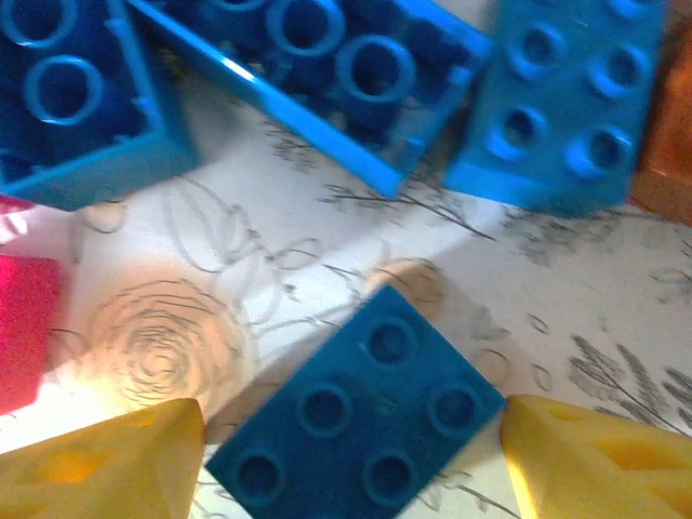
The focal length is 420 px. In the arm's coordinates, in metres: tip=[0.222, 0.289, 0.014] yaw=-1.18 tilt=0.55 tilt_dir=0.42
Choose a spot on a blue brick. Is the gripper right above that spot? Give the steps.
Blue brick: at (383, 406)
Where the gripper would land: (354, 420)
Offset right in the picture: about 0.005 m
Offset up in the picture: about 0.008 m
Picture right, in the arm's axes = (cos(yaw), sin(yaw)) = (cos(-1.18), sin(-1.18)) = (0.381, -0.925)
Picture up, in the arm's axes = (-sin(yaw), cos(yaw)) = (0.925, 0.381)
Move = offset right * picture right + offset up * picture up = 0.005 * (0.381, -0.925) + 0.008 * (0.925, 0.381) = (0.009, -0.002) m
Target = tip + move = (0.222, 0.289) + (0.009, -0.002) = (0.231, 0.287) m
Length of the move = sqrt(0.009^2 + (-0.002)^2) = 0.009 m
Lined up (within 0.02 m)? 0.009 < 0.02, so yes
